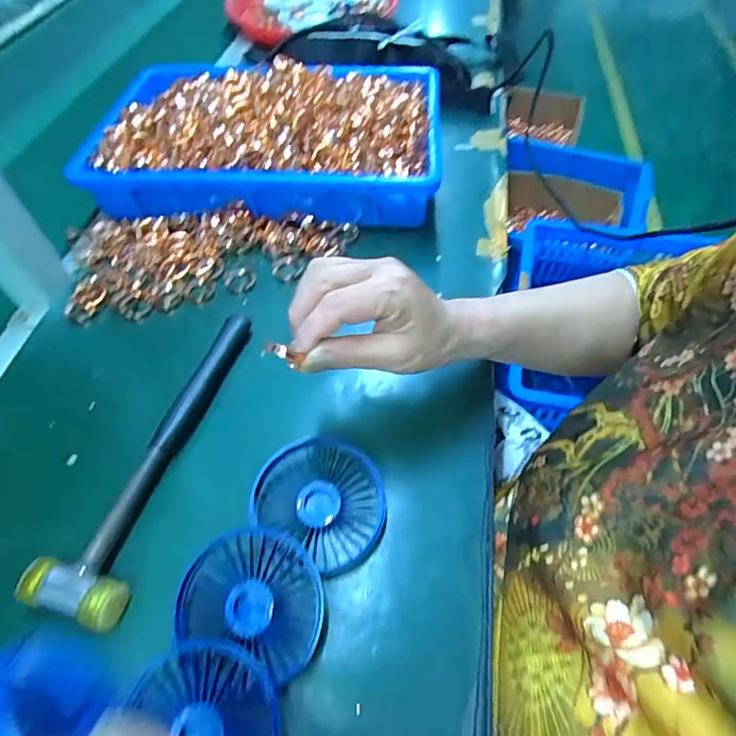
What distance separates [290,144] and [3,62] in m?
0.641

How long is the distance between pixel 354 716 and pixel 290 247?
0.377 m

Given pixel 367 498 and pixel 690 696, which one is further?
pixel 367 498

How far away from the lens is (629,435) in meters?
0.236

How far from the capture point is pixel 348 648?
0.285m

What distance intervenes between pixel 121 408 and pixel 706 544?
0.385 m

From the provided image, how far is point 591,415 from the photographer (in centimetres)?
26.5

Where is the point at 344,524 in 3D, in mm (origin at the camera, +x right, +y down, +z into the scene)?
(-16, 106, 326)

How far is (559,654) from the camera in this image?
21.5 centimetres

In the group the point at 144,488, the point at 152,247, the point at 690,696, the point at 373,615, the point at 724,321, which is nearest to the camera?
the point at 690,696

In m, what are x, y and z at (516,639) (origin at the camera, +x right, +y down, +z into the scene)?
(0.074, 0.135, 0.240)

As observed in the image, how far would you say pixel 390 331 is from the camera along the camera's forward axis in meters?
0.289

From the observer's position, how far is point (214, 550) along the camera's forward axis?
0.981 feet

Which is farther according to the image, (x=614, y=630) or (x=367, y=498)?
(x=367, y=498)

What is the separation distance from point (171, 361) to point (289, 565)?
20.6 centimetres

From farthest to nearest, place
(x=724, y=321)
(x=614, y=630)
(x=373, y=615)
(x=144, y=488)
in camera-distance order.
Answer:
(x=144, y=488) > (x=373, y=615) > (x=724, y=321) > (x=614, y=630)

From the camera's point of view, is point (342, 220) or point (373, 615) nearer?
point (373, 615)

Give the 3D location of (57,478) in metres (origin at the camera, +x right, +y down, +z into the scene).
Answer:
(-0.227, 0.081, 0.352)

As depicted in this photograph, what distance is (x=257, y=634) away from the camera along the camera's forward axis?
28.0 cm

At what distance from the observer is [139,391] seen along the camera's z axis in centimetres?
39.4

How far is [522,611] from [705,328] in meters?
0.171

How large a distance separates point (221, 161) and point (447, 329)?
0.971ft

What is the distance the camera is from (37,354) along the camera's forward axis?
39.3cm
